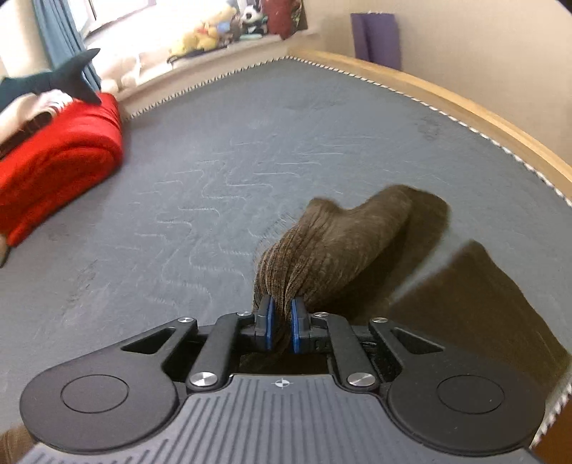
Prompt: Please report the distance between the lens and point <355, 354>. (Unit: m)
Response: 0.069m

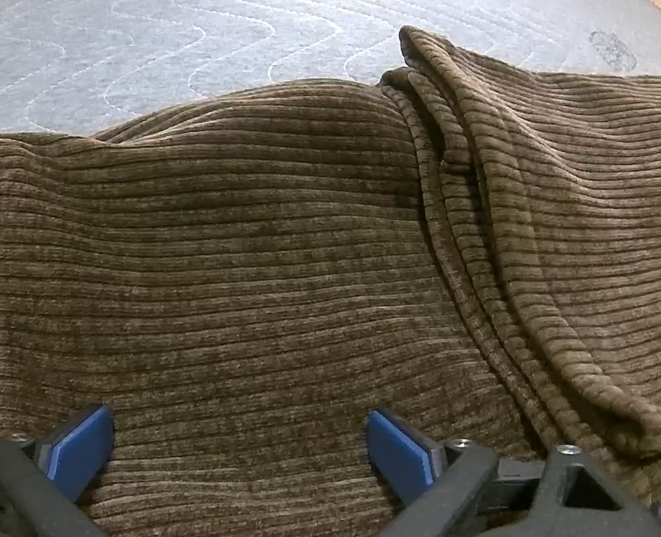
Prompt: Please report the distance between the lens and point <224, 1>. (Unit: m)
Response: 0.395m

